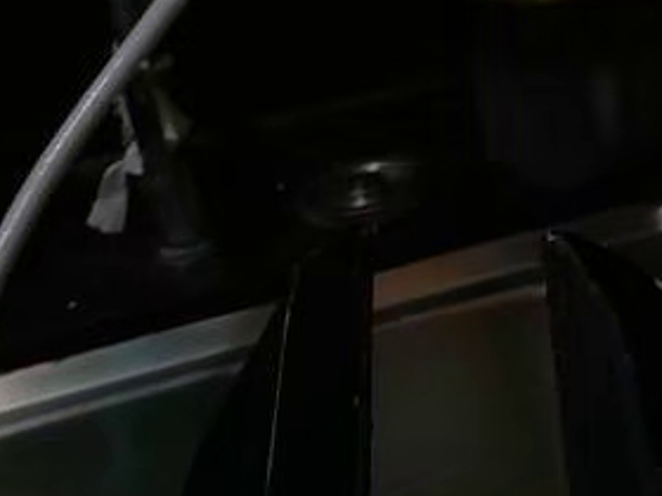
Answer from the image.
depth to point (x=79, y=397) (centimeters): 46.4
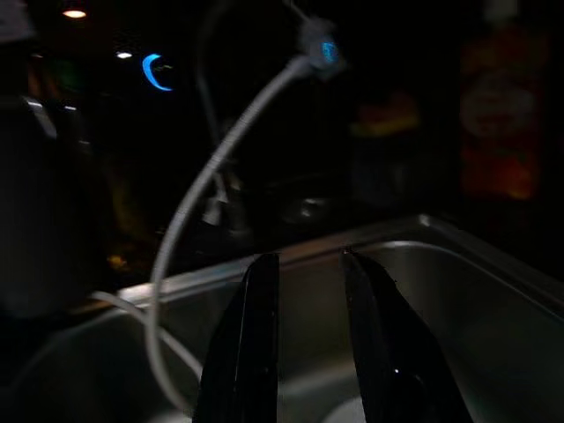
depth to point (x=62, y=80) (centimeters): 42.7
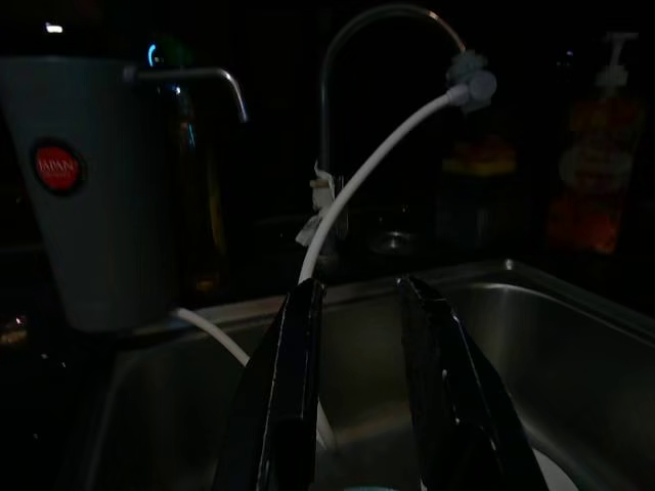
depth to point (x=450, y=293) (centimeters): 52.2
